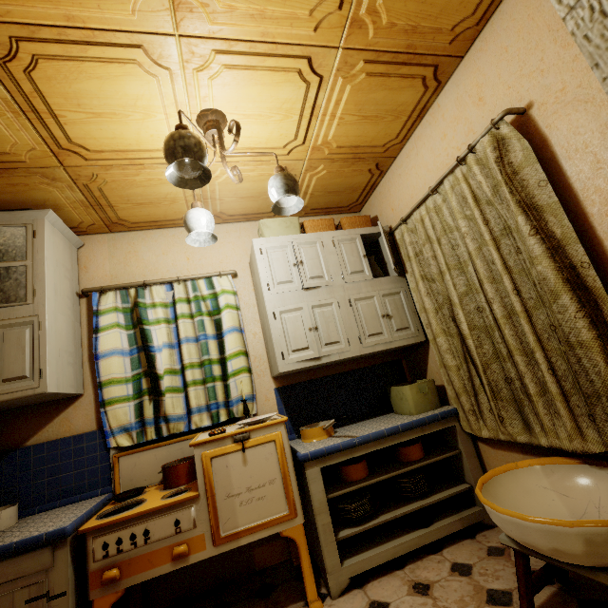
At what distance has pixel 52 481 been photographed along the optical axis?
7.02 feet

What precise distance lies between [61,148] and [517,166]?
8.51 ft

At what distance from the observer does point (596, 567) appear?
1.15 metres

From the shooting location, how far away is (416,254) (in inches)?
96.4

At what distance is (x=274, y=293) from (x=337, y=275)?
1.90 feet

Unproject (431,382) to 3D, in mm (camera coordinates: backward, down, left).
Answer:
(-2459, 634, -1034)

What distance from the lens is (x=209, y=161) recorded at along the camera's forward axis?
2217mm

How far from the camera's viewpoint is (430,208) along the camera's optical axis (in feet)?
7.24

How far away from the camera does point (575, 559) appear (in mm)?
1106

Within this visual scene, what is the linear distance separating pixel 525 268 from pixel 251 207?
2.22 metres

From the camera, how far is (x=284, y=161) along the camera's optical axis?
7.84 ft

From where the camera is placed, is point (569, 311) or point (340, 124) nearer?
point (569, 311)

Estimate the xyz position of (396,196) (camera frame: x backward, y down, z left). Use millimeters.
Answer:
(-2746, -974, -837)

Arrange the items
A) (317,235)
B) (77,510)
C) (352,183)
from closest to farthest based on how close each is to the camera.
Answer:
1. (77,510)
2. (317,235)
3. (352,183)

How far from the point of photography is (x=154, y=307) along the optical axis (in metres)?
2.57

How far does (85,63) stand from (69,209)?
1.26 m

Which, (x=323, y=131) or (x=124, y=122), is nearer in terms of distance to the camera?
(x=124, y=122)

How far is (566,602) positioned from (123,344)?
309cm

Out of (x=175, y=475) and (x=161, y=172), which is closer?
(x=175, y=475)

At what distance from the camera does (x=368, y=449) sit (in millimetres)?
2082

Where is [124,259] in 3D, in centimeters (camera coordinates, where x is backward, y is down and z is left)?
(-272, -40, 160)

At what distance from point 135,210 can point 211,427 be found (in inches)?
75.7

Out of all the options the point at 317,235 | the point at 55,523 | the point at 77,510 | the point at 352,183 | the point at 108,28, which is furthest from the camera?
the point at 352,183
